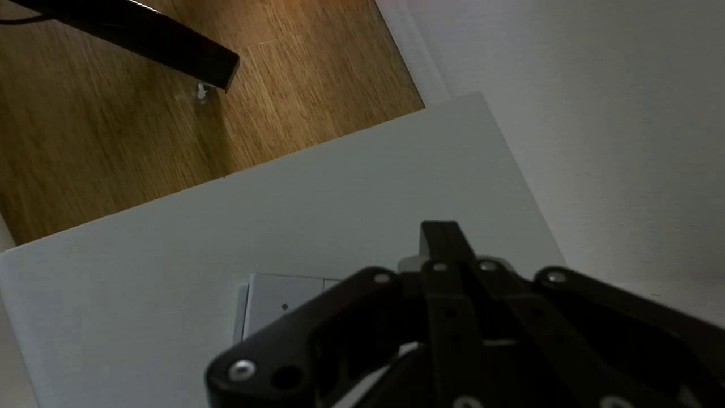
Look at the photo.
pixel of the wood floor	(294, 85)
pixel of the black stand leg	(170, 51)
